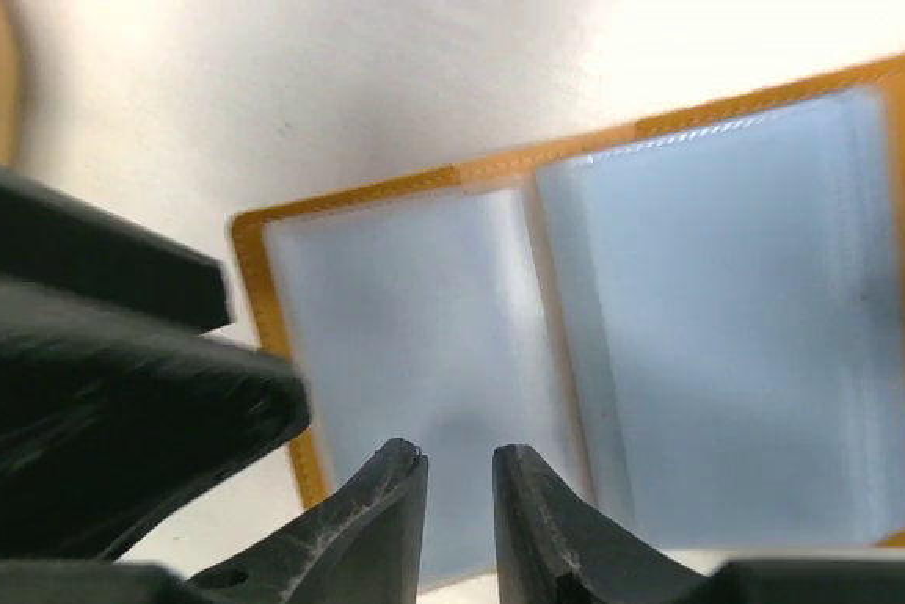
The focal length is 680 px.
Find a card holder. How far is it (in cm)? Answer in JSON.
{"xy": [770, 317], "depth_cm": 14.3}
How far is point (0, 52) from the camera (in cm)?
20.7
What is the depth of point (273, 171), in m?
0.192
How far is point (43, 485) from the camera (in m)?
0.090
